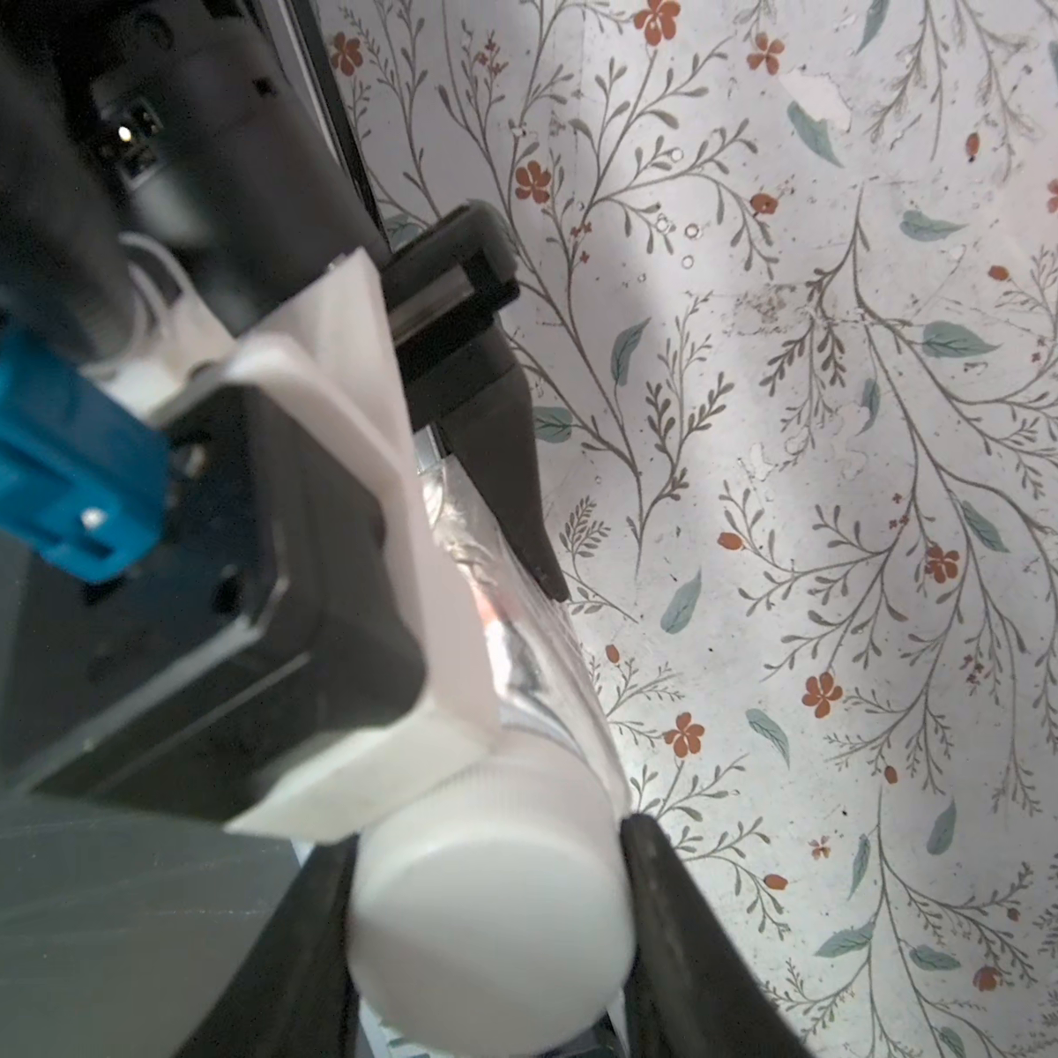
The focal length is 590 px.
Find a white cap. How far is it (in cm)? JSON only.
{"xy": [489, 927], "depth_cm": 7.4}
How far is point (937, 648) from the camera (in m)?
0.263
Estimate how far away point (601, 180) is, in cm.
24.9
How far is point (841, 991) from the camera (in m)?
0.283
